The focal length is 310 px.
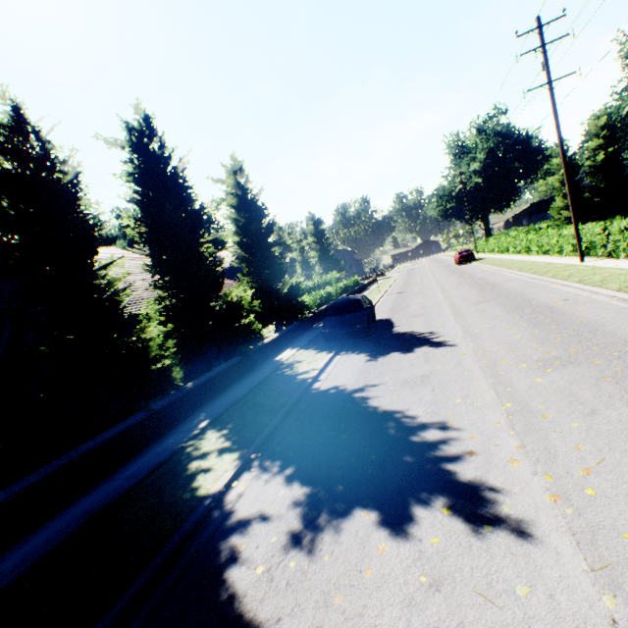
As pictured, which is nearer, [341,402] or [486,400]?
[486,400]

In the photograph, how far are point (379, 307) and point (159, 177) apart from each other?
14.4m

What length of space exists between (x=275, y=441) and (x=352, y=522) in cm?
287

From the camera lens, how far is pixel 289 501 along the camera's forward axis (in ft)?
14.4

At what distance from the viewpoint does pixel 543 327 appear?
8.53 meters

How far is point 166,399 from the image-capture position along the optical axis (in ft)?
28.2

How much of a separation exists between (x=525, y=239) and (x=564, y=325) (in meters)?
21.9

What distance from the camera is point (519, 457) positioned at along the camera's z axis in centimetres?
402

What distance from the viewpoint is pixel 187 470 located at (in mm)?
5840

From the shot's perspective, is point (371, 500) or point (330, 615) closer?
point (330, 615)

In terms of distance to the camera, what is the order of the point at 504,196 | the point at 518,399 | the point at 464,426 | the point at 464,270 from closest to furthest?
the point at 464,426
the point at 518,399
the point at 464,270
the point at 504,196

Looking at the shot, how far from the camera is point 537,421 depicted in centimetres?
464

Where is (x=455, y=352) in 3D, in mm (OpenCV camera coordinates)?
(3803, 1040, 8422)

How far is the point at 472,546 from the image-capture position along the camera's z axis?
3037 millimetres

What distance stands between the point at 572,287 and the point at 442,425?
10781 millimetres

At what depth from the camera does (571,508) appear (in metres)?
3.14

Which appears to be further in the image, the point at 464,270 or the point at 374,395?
the point at 464,270

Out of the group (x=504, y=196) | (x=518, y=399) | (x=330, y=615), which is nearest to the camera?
(x=330, y=615)

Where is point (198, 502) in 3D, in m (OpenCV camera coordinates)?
(-1.75, 2.86, 4.76)

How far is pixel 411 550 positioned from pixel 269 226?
652 inches

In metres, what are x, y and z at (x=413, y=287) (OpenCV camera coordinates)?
(8.70, -2.36, 27.44)

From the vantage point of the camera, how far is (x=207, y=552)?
12.8 feet

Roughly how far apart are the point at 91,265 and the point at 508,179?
238 feet
